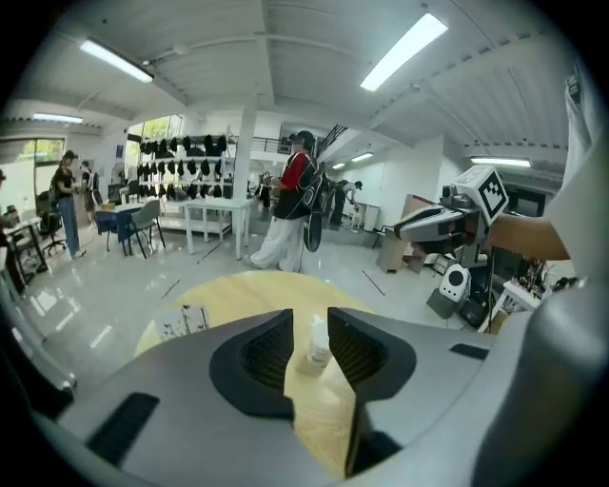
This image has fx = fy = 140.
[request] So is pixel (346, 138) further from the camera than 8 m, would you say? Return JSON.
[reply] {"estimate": false}
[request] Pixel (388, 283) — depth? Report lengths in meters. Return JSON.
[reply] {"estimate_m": 1.91}
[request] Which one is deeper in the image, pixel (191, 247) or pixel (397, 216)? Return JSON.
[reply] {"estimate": "pixel (397, 216)"}
